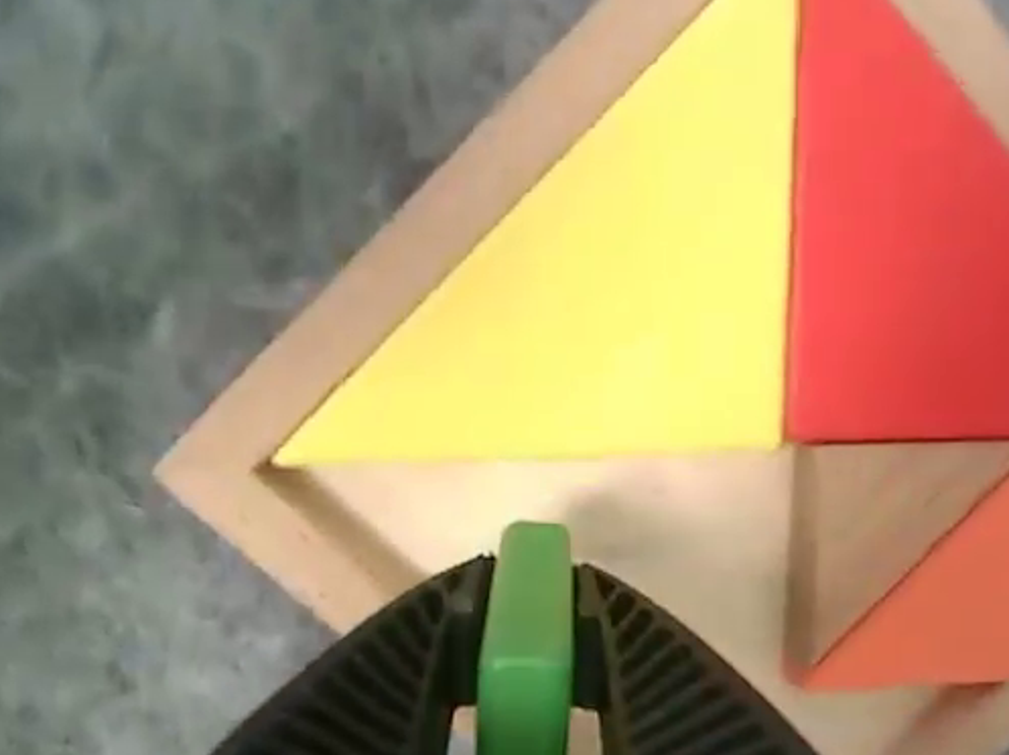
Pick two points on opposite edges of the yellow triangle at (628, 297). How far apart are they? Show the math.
Real size ≈ 4.8 cm
Edges: (524, 197), (779, 442)
Apparent size = √((779 - 524)² + (442 - 197)²) = 354 px
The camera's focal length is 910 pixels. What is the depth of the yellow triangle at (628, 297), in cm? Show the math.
Depth = focal length × real size / apparent size = 910 × 4.8 / 354 = 12.3 cm
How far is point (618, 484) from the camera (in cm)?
13.3
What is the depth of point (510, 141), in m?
0.116
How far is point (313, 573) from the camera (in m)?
0.124
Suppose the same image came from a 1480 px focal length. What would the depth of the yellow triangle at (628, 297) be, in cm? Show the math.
Depth = focal length × real size / apparent size = 1480 × 4.8 / 354 = 20.1 cm
